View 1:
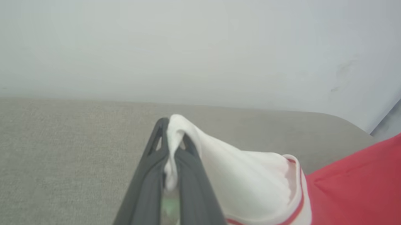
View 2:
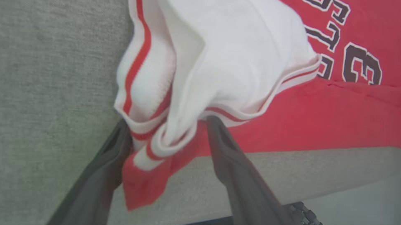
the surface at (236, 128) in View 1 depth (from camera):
17 inches
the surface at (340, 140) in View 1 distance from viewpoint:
20 inches
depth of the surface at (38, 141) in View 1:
11 inches
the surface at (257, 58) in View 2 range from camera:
4 inches
